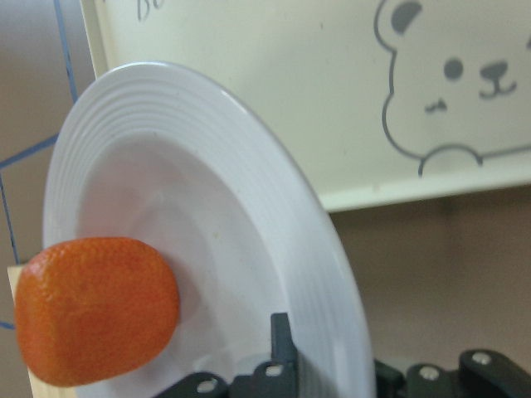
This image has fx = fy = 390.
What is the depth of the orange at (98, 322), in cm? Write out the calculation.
Actual span ~ 6.7 cm
Endpoints: (83, 239), (109, 377)
Span in pixels = sqrt((109 - 83)**2 + (377 - 239)**2) = 140 px
Depth = focal length * actual span / span in pixels = 390 * 6.7 / 140 = 18.7 cm
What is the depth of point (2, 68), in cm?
52.5
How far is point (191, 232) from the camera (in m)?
0.187
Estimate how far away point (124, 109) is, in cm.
15.3
